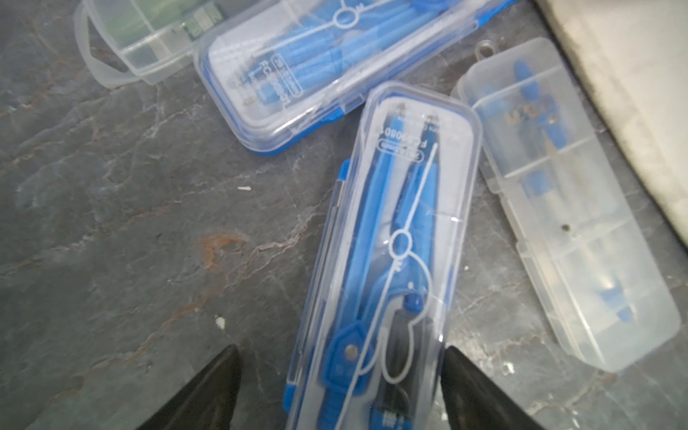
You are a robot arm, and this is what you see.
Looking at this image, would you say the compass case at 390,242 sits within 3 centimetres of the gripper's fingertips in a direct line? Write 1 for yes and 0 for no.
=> 0
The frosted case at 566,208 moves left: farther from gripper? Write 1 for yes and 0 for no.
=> 0
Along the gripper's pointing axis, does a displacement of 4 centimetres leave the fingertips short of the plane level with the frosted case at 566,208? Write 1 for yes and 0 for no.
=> 0
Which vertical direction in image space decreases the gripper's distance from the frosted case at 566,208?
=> Up
